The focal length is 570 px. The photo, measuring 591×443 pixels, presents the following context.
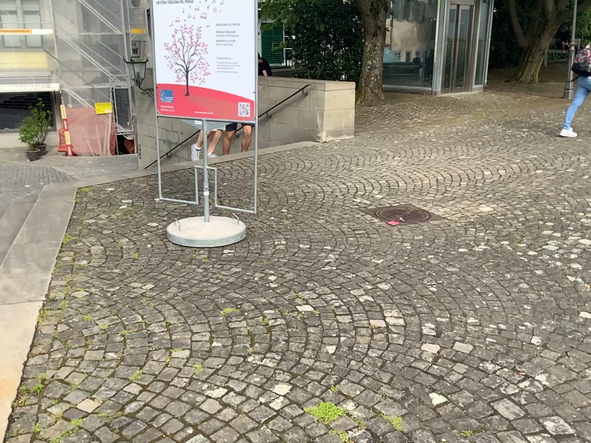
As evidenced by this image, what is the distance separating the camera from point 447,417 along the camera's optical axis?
2.37 meters

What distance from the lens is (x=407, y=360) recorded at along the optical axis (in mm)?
2797

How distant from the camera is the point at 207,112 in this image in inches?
173

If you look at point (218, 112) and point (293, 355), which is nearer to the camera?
point (293, 355)

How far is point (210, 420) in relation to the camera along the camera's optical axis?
7.59 feet

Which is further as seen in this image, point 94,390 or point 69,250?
point 69,250

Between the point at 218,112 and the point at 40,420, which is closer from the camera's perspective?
the point at 40,420

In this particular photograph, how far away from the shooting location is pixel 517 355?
2.85 m

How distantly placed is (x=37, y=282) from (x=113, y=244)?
2.64ft

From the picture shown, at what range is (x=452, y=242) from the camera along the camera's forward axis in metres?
4.43

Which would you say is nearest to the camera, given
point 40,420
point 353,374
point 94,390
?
point 40,420

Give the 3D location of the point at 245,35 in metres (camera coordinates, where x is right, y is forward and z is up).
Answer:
(-0.37, 4.14, 1.36)

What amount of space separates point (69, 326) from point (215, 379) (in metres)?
0.97

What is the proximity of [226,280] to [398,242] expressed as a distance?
4.81 ft

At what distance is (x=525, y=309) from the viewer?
334 centimetres

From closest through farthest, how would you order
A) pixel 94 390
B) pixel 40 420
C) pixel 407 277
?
pixel 40 420 → pixel 94 390 → pixel 407 277

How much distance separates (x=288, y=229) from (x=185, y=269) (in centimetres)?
115

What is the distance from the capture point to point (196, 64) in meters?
4.37

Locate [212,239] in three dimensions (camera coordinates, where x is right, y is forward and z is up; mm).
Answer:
(-641, 4434, -141)

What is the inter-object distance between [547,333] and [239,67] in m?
2.72

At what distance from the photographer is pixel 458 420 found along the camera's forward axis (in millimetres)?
2346

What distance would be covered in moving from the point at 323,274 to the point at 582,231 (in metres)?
2.20

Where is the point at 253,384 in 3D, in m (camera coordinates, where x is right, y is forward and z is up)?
(-0.19, 2.57, -0.73)
